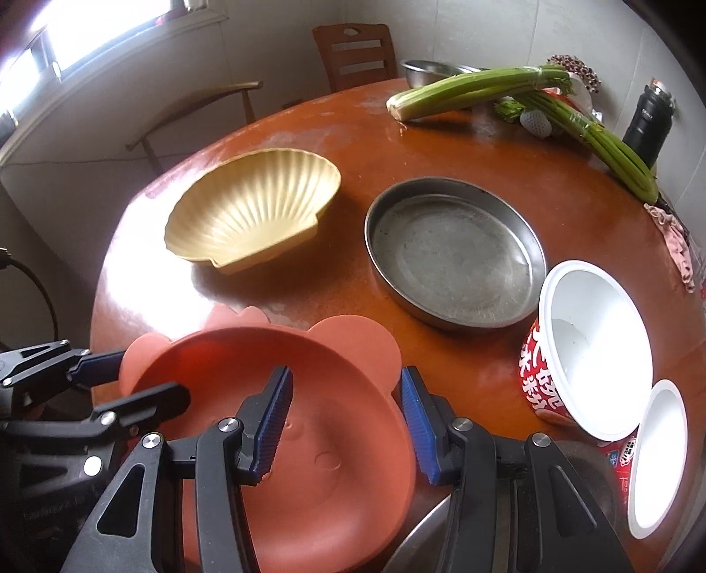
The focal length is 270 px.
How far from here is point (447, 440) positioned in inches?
2.77

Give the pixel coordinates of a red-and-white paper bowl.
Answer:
(591, 344)

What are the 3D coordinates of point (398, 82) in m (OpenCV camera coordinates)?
(0.111, -0.482, 0.447)

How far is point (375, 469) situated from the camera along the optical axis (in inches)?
4.22

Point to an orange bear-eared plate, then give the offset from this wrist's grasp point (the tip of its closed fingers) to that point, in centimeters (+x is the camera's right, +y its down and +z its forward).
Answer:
[330,440], offset (-0.9, 3.1, -0.9)

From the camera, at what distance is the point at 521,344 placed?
0.153 meters

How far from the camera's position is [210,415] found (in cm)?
12.4

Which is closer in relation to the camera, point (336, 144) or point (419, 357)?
point (419, 357)

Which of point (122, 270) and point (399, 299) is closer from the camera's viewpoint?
point (399, 299)

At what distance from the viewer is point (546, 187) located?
247 mm

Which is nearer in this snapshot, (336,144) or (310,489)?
(310,489)

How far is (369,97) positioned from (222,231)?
14.71 inches

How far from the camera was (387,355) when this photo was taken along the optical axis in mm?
122

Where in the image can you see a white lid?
[658,454]

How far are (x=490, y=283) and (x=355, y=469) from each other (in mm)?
150

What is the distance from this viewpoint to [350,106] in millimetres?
355

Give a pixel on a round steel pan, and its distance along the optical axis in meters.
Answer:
[454,255], 0.189 meters

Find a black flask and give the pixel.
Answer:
(649,120)

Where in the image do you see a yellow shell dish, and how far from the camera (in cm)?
(255, 211), 21.4 cm

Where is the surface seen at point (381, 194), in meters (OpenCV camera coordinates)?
(0.025, -0.080, 0.191)

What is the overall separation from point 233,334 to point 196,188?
6.88 inches

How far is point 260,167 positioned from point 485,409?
0.269 m

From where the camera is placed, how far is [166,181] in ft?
0.898
